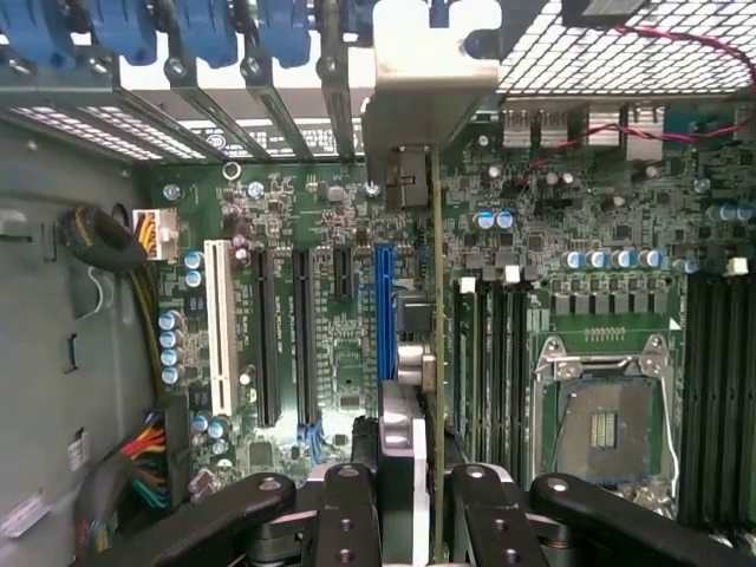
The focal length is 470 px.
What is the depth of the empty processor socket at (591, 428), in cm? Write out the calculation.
Physical size ≈ 5.0 cm
Endpoints: (558, 427), (649, 432)
Size in the image = √((649 - 558)² + (432 - 427)²) = 91 px
Depth = focal length · physical size / size in the image = 470 · 5.0 / 91 = 25.8 cm
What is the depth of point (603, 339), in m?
0.24
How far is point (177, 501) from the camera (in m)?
0.22
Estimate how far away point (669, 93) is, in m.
0.20
